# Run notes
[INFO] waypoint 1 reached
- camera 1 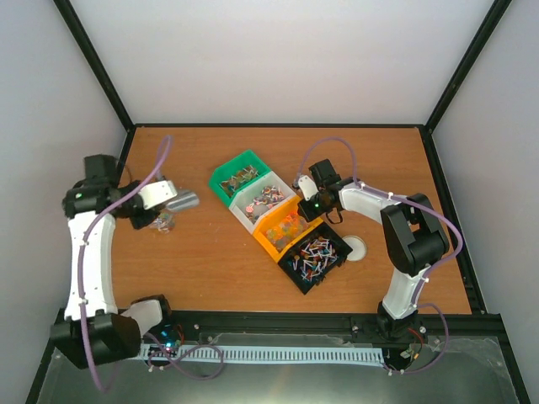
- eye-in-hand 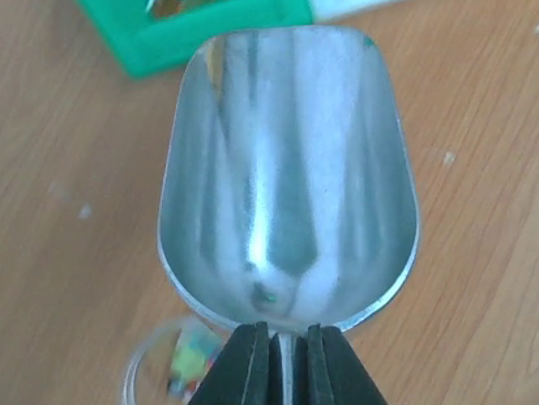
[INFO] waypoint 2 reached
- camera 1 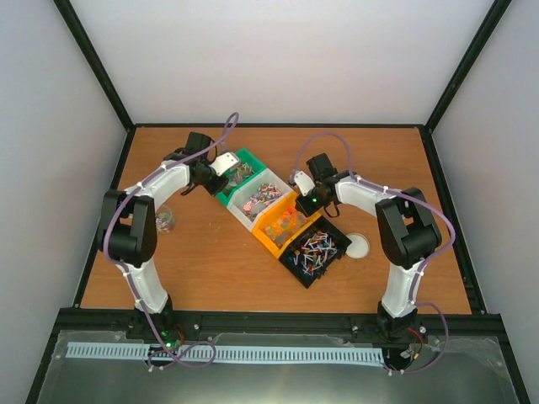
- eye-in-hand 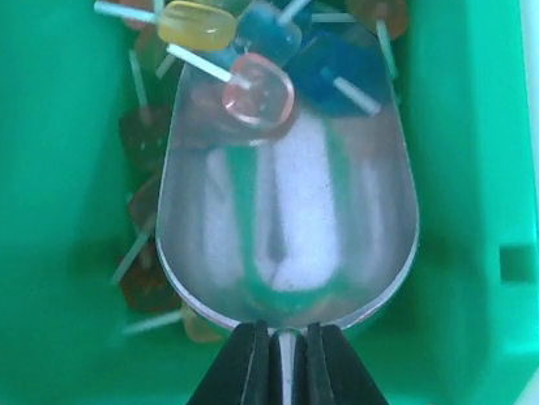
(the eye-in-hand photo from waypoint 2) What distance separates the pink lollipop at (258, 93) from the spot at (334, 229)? 4.4 centimeters
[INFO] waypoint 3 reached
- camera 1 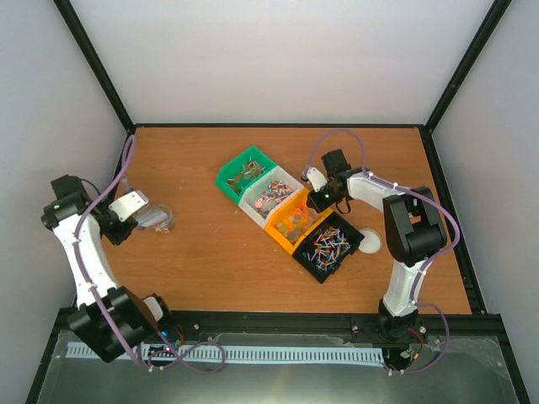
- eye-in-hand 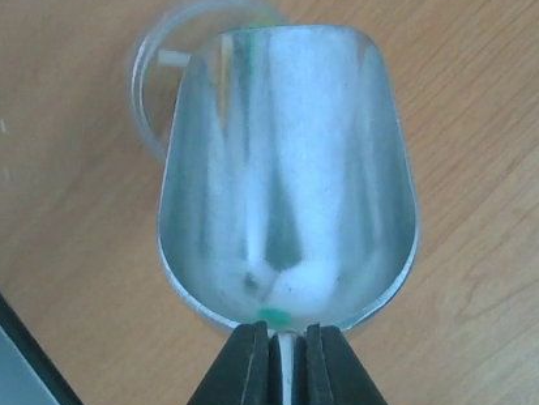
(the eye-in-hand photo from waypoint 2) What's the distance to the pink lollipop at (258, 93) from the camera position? 13.6 centimeters
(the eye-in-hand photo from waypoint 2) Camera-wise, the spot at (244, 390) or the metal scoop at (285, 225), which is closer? The spot at (244, 390)
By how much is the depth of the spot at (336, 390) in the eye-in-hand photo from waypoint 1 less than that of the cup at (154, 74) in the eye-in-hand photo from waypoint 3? 21.9 centimeters
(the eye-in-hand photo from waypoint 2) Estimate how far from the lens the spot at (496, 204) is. 9.5 centimeters
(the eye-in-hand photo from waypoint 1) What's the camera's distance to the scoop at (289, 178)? 12.9 centimeters
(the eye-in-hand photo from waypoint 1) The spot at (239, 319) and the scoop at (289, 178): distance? 3.8 centimeters
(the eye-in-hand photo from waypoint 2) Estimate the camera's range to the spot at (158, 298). 17.3 centimeters
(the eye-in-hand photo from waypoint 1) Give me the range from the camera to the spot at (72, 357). 36.2 centimeters
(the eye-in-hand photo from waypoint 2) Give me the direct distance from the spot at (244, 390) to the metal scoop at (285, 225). 5.6 centimeters
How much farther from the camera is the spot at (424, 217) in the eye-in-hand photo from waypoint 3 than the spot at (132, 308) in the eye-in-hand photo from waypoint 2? 8.2 centimeters
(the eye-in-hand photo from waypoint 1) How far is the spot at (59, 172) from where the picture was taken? 36.8 centimeters
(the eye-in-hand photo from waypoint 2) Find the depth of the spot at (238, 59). 13.7 centimeters
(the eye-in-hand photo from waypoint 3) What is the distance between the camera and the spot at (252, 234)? 12.0 centimeters
